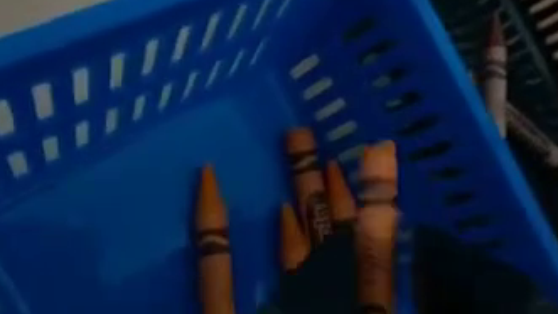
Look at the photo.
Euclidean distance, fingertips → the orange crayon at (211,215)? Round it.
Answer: Approximately 0.06 meters.
